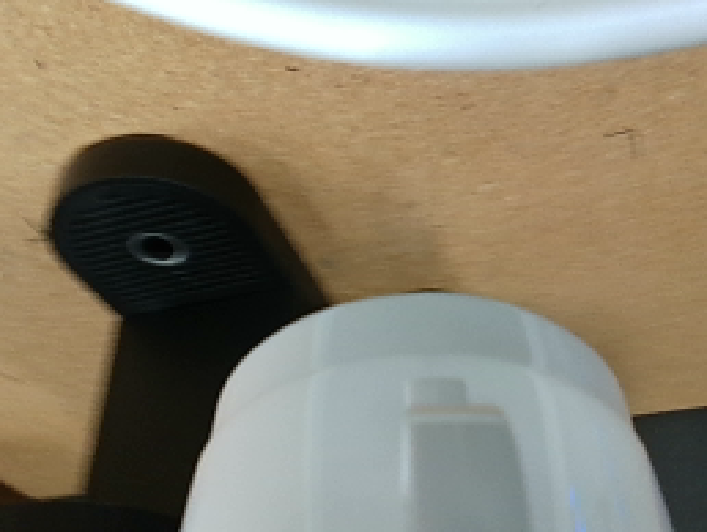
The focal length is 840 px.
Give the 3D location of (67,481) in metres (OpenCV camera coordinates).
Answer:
(-0.268, 0.202, 0.791)

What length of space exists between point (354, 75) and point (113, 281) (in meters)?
0.19

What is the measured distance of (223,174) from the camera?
0.44 m

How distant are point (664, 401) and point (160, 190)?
0.42 meters

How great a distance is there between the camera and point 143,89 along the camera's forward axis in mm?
413

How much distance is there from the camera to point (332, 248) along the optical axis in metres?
0.51

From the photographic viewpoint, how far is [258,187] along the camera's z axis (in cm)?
46.5

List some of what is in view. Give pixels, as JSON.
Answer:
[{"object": "cup", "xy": [417, 437]}]

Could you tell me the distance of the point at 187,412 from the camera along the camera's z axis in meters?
0.45

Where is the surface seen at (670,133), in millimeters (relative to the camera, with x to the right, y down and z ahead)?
(158, -66, 422)

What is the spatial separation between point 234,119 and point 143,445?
0.590ft

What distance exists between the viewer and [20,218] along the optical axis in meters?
0.49

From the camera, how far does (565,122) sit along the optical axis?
0.42m

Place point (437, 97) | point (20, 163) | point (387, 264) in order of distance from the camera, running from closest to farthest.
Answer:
point (437, 97)
point (20, 163)
point (387, 264)

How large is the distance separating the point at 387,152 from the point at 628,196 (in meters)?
0.14

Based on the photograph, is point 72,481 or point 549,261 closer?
point 549,261

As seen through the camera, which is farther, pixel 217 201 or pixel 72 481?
pixel 72 481

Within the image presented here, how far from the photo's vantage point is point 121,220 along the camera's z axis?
44.6cm
